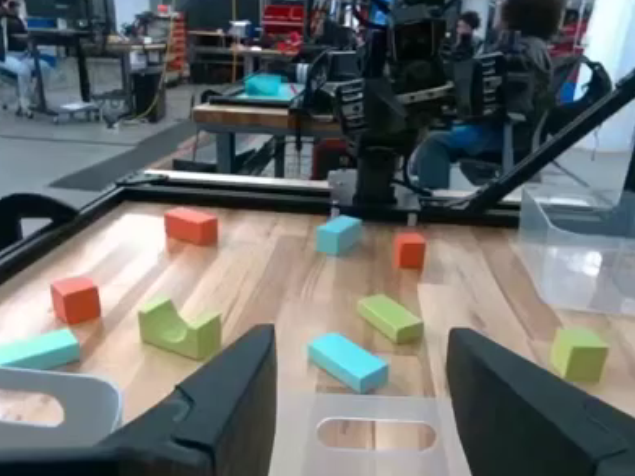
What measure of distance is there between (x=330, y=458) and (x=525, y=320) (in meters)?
0.263

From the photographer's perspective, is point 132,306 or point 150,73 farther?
point 150,73

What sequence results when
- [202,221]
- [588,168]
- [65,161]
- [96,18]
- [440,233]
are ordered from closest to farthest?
[202,221] < [440,233] < [588,168] < [65,161] < [96,18]

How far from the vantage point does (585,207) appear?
66.9 centimetres

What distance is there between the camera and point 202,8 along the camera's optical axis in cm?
448.0

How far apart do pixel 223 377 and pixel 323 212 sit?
0.695 m

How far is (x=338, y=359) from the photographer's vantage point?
394 millimetres

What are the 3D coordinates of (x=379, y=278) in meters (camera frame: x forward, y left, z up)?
(0.566, -0.067, -0.044)

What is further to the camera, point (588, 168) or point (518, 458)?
point (588, 168)

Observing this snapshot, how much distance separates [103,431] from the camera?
9.58 inches

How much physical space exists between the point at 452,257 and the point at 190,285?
1.005 feet

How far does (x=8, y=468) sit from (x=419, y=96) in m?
0.567

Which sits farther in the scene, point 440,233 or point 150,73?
point 150,73

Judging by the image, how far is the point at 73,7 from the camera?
4.621m

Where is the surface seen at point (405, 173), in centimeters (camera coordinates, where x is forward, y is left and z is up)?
(78.1, -13.0, 9.5)

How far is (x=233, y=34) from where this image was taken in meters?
4.364

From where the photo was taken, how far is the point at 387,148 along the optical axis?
2.367ft

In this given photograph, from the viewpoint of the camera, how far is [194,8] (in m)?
4.499

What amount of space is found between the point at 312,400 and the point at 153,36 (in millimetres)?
4963

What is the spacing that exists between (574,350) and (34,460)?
428 millimetres

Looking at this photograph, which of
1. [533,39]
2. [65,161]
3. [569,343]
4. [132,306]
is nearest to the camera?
[569,343]

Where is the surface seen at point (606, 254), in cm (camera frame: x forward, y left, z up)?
(48.5, -27.1, -1.5)

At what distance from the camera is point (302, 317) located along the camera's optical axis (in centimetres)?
48.2
